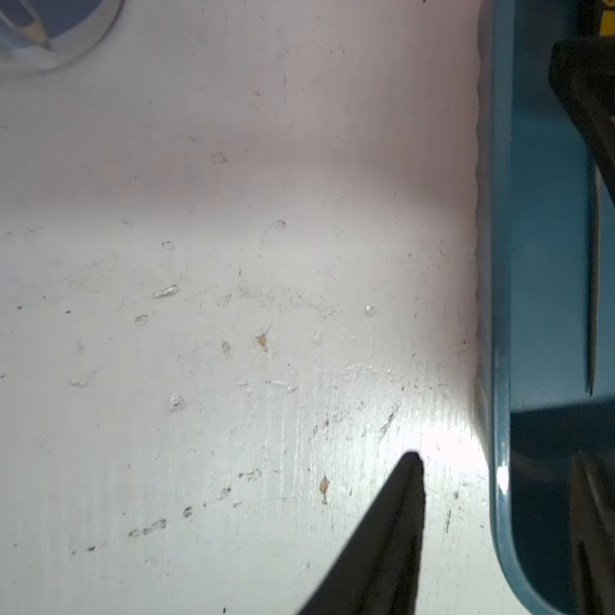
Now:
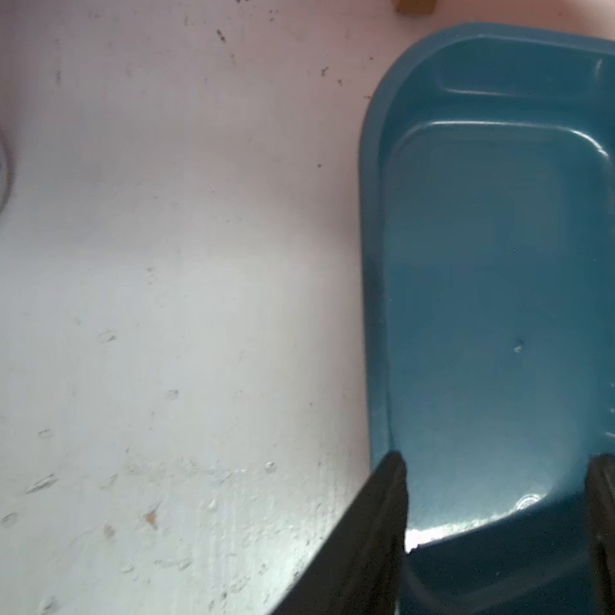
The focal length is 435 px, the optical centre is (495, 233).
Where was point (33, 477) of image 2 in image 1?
[159, 284]
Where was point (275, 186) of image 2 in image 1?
[379, 18]
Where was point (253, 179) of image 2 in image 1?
[357, 8]
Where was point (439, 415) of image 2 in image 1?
[534, 285]
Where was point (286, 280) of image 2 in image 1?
[388, 123]
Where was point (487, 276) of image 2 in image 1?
hidden
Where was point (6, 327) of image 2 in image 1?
[129, 135]
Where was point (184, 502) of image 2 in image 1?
[291, 330]
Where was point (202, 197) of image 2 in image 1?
[307, 22]
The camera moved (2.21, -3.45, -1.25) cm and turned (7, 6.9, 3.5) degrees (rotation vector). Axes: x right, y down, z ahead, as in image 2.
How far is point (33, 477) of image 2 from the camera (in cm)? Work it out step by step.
In image 1: (159, 284)
Lens distortion: small, but non-square pixels can throw off triangulation
Depth ~ 14.4 cm
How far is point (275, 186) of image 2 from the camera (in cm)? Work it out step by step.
In image 1: (379, 18)
Lens distortion: small, but non-square pixels can throw off triangulation
Depth ~ 17.8 cm
